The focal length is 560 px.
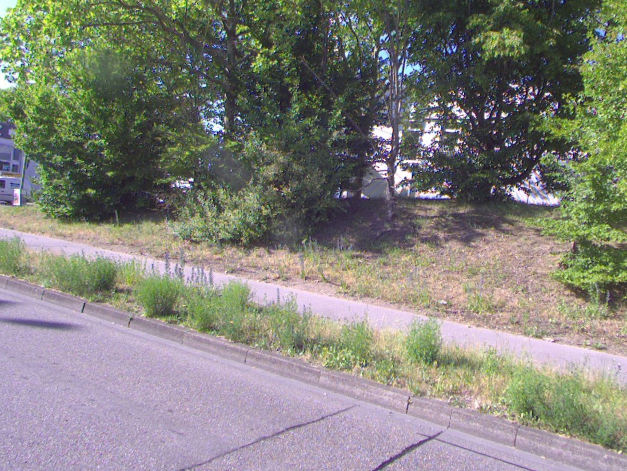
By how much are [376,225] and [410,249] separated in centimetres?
180

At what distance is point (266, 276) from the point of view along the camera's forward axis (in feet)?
39.2

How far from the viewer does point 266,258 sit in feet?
43.4

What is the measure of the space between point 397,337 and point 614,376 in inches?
98.4

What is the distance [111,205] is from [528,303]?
41.2 ft

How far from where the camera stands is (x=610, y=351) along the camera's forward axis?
26.1 feet

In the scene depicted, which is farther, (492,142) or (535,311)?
(492,142)

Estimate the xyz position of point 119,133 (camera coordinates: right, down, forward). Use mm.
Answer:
(-5430, -2755, 16335)

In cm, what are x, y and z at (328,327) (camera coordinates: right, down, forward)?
(21, 113, 719)

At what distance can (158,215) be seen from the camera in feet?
57.9

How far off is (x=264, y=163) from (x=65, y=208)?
7.78 meters

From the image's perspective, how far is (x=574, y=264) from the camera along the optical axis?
10098 millimetres

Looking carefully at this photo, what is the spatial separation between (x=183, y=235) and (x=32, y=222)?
6320 millimetres

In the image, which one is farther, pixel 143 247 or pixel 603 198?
pixel 143 247

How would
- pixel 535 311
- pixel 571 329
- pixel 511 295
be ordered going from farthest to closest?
pixel 511 295 > pixel 535 311 > pixel 571 329

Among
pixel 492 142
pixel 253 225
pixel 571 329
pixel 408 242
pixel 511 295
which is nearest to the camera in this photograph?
pixel 571 329

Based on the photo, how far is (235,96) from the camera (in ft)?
56.8

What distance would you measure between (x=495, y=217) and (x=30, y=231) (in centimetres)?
1299

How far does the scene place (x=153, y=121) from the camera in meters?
17.4

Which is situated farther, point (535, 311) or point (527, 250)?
point (527, 250)

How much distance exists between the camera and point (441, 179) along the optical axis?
1739cm

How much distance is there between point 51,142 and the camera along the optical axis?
59.1 feet

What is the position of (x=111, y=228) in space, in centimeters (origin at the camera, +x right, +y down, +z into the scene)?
(-577, -20, 1671)
